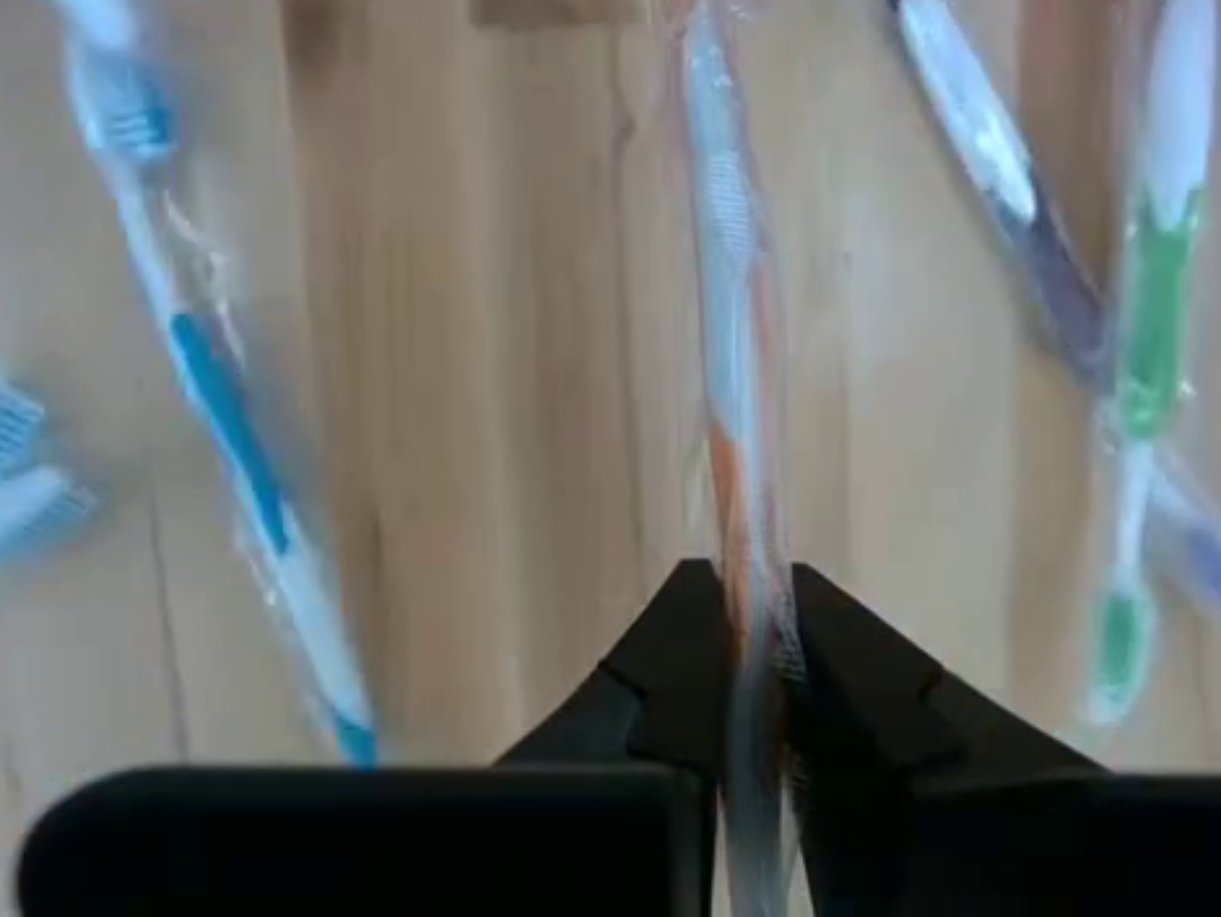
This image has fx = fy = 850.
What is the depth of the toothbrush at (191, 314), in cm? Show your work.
Real size ≈ 17.8 cm
Opposite edges: (102, 49), (336, 744)
Size in the image = √((336 - 102)² + (744 - 49)²) = 733 px
Distance from the camera = focal length × real size / size in the image = 850 × 17.8 / 733 = 20.6 cm
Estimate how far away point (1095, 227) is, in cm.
21.3
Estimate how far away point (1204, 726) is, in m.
0.234
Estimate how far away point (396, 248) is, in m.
0.205
